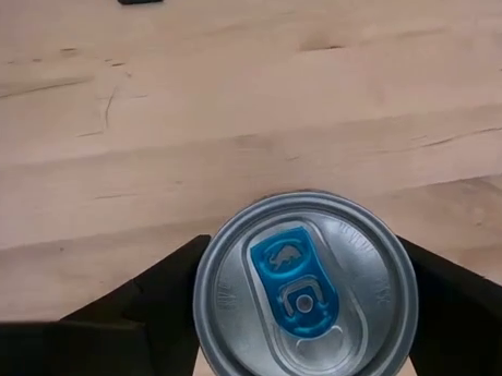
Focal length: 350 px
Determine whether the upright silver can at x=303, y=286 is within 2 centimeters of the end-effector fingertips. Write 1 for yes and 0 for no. 0
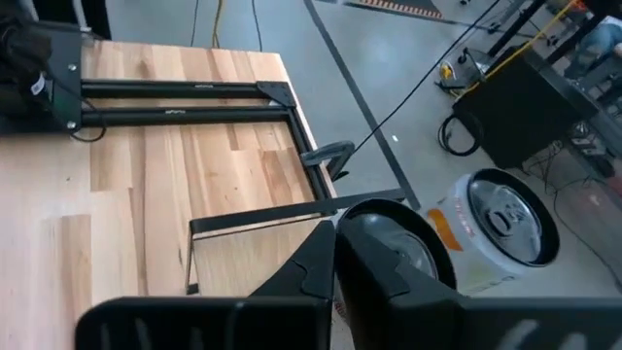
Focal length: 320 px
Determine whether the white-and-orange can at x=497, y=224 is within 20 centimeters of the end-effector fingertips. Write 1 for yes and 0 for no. 1
